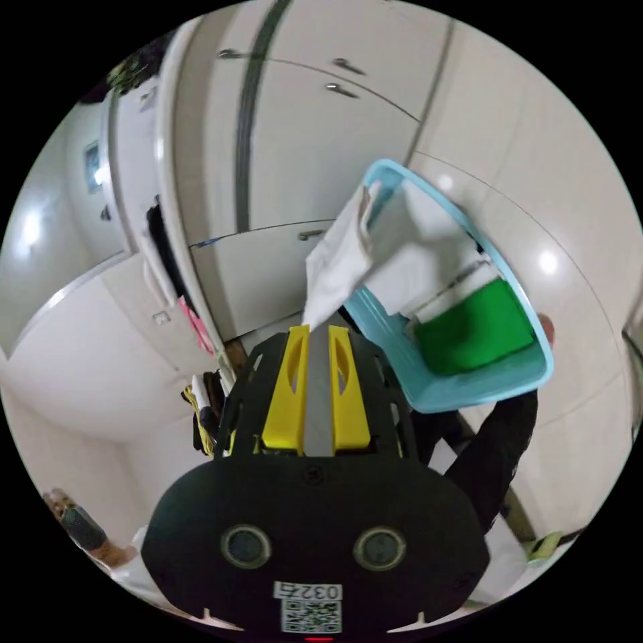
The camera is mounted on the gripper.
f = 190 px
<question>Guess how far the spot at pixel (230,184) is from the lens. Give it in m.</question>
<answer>About 0.237m.</answer>
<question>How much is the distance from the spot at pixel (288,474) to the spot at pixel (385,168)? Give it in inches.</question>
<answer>About 15.7in.</answer>
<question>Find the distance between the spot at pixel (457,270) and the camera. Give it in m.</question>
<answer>About 0.284m.</answer>
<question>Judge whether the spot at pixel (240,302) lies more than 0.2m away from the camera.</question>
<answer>Yes.</answer>
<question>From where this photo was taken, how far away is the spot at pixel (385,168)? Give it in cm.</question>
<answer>About 24.9cm.</answer>
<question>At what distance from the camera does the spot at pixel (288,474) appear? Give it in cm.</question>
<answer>About 4.4cm.</answer>
